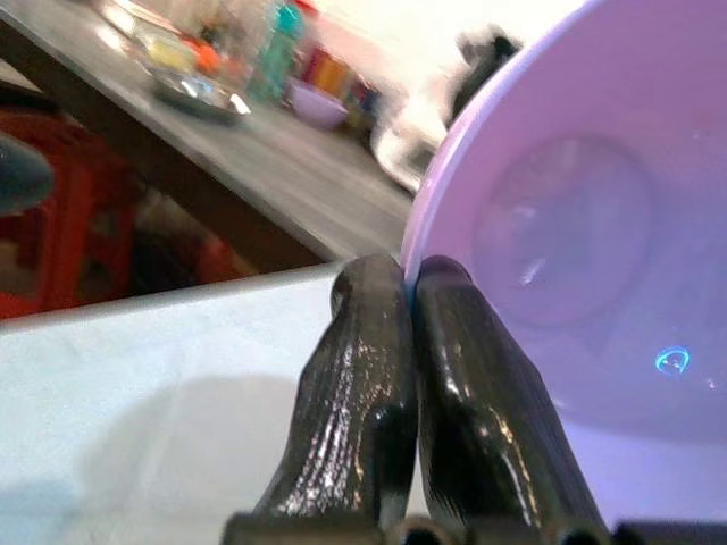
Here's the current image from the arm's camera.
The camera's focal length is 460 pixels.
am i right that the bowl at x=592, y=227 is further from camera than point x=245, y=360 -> No
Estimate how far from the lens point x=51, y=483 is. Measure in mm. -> About 130 mm
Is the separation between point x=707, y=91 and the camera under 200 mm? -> Yes
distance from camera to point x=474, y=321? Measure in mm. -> About 68 mm
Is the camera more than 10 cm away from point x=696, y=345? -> Yes
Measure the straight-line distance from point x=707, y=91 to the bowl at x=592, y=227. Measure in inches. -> About 1.7 in
